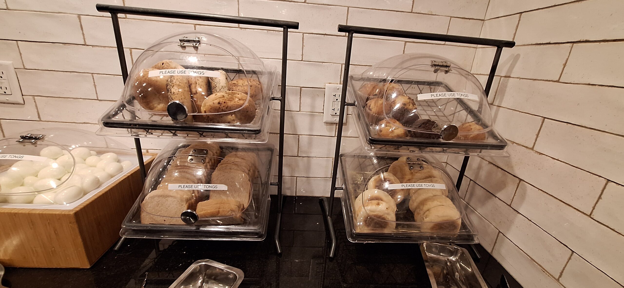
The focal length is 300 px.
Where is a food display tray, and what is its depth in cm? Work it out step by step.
Pixel: (185, 127)
Opposite edges: (101, 124), (269, 116)
Size in pixels = sqrt((269 - 101)**2 + (124 - 116)**2) = 168 px
Real size ~ 32.6 cm
Depth = focal length * real size / size in pixels = 300 * 32.6 / 168 = 58.2 cm
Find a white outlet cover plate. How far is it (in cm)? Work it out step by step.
Pixel: (332, 104)
Opposite edges: (331, 122), (333, 84)
Size in pixels = sqrt((333 - 331)**2 + (122 - 84)**2) = 38 px
Real size ~ 11.2 cm
Depth = focal length * real size / size in pixels = 300 * 11.2 / 38 = 88.4 cm
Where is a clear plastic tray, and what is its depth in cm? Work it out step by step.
Pixel: (195, 91)
Opposite edges: (102, 116), (276, 84)
Size in pixels = sqrt((276 - 102)**2 + (116 - 84)**2) = 177 px
Real size ~ 35.4 cm
Depth = focal length * real size / size in pixels = 300 * 35.4 / 177 = 60.0 cm
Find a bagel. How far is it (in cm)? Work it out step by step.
Pixel: (229, 108)
Opposite edges: (201, 105), (255, 110)
Size in pixels = sqrt((255 - 201)**2 + (110 - 105)**2) = 54 px
Real size ~ 10.4 cm
Depth = focal length * real size / size in pixels = 300 * 10.4 / 54 = 57.8 cm
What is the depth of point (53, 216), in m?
0.60
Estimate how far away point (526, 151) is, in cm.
68.4
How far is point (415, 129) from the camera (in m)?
0.62
